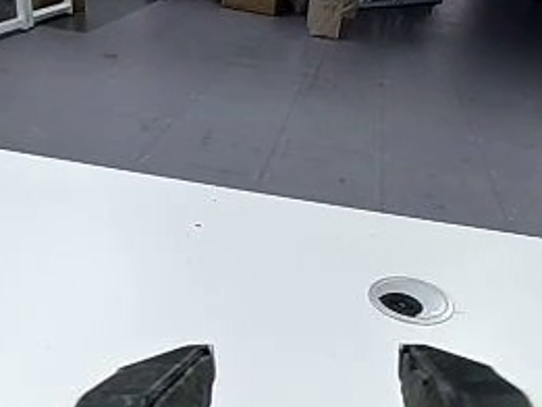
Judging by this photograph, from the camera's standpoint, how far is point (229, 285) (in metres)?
0.414

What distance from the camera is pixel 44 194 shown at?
1.665ft

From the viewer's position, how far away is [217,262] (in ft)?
1.443

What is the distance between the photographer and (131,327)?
363 mm

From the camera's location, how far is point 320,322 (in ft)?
1.264

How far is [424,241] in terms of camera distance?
19.57 inches

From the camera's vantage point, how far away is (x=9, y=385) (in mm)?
311

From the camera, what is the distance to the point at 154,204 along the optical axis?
0.512 metres

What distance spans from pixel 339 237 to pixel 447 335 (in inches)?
5.27

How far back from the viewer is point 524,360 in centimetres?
36.6

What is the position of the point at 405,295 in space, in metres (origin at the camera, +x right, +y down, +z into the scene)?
(0.092, 0.063, 0.422)

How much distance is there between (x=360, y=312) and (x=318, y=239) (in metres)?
0.097

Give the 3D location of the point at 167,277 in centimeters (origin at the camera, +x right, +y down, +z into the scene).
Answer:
(-6.8, 4.9, 41.7)

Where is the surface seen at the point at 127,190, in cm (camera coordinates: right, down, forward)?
(-11.5, -0.9, 53.1)
